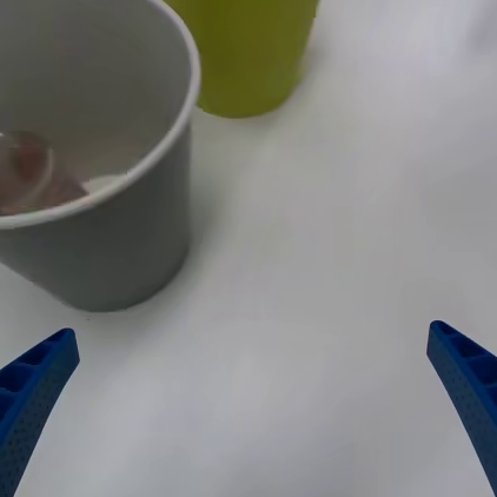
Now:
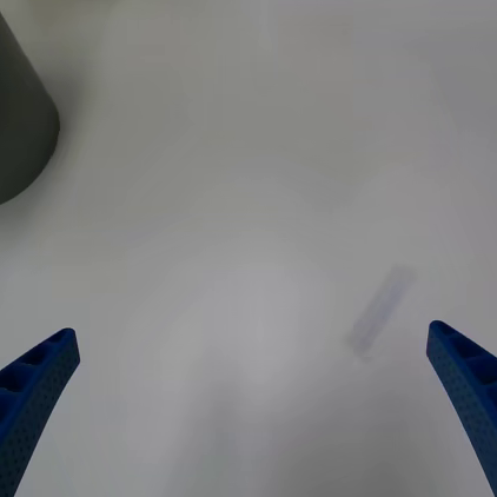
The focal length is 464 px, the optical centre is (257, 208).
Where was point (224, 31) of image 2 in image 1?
[362, 194]
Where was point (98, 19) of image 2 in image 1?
[246, 147]
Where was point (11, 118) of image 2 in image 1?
[168, 248]
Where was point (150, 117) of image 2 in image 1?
[277, 261]
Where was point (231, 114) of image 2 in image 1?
[355, 282]
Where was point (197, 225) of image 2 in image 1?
[303, 390]
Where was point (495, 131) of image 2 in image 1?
out of view
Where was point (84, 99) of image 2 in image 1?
[218, 224]
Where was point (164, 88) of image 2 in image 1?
[296, 236]
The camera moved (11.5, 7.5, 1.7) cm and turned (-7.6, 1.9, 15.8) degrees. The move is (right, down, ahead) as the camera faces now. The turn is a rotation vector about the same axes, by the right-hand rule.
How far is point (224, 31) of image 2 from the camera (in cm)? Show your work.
Match in image 1: (362, 194)
Lens distortion: small
With the camera's turn undone = (362, 194) rotated by (7.6, -1.9, -15.8) degrees = (331, 106)
Parallax in x = 331 - 224 = 107 px
Pixels from centre = 331 - 257 = 74 px
Depth = (focal length * move right - pixels from centre * move ahead) / parallax = (464 * 11.5 - 74 * 1.7) / 107 = (5336 - 125.8) / 107 = 5210.2 / 107 = 48.7 cm
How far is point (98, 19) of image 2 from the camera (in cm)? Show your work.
Match in image 1: (246, 147)
Lens distortion: small
With the camera's turn undone = (246, 147) rotated by (7.6, -1.9, -15.8) degrees = (205, 91)
Parallax in x = 205 - 98 = 107 px
Pixels from centre = 205 - 257 = -52 px
Depth = (focal length * move right - pixels from centre * move ahead) / parallax = (464 * 11.5 - (-52) * 1.7) / 107 = (5336 - (-88.4)) / 107 = 5424.4 / 107 = 50.7 cm
